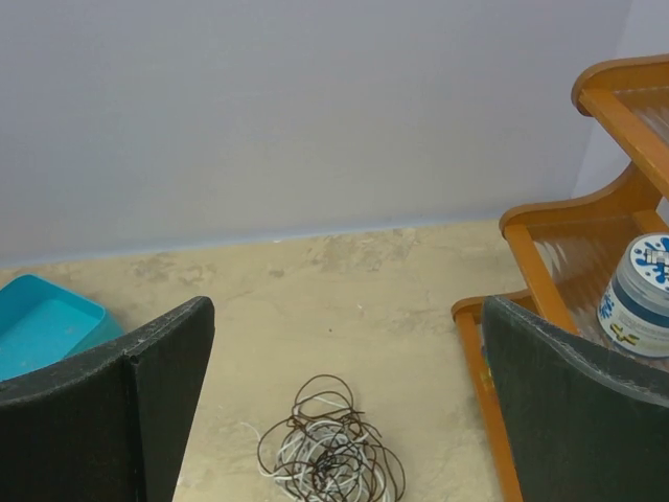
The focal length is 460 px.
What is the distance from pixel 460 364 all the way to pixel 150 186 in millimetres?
480

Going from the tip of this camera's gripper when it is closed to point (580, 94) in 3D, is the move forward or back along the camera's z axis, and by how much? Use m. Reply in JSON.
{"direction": "forward", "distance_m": 0.192}

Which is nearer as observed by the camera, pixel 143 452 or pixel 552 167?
pixel 143 452

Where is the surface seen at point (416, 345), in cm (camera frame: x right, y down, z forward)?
(9.8, 11.3, 53.9)

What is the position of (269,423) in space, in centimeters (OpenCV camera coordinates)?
(-7.1, 18.8, 49.4)

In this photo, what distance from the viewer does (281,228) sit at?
0.704 meters

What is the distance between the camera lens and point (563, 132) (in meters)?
0.591

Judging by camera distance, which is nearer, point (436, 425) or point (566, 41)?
point (436, 425)

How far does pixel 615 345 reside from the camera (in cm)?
33.3

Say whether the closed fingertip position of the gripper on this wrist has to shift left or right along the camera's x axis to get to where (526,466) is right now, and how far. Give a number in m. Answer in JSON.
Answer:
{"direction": "right", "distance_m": 0.044}

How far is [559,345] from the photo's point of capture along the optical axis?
0.316 feet

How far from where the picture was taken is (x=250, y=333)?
58.6 centimetres

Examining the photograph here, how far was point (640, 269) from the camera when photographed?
29.7cm

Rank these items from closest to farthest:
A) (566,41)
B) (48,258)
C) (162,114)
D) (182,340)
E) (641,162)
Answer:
1. (182,340)
2. (641,162)
3. (566,41)
4. (162,114)
5. (48,258)

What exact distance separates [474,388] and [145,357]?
43.6cm

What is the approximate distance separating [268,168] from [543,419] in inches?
22.35

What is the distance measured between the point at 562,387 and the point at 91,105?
621 mm

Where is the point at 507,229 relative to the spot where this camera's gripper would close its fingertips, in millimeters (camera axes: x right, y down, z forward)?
(164, -38, 284)

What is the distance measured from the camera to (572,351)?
0.304 ft

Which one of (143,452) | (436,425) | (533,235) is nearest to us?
(143,452)

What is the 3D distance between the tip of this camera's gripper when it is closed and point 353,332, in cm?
42.5

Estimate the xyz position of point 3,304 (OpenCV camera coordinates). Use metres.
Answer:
(-0.447, 0.073, 0.624)

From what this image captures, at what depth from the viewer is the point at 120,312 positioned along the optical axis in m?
0.640

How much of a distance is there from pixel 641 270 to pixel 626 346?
65 millimetres

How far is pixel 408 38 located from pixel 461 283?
0.308 m

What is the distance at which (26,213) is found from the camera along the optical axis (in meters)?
0.685

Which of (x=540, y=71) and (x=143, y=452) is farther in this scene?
(x=540, y=71)
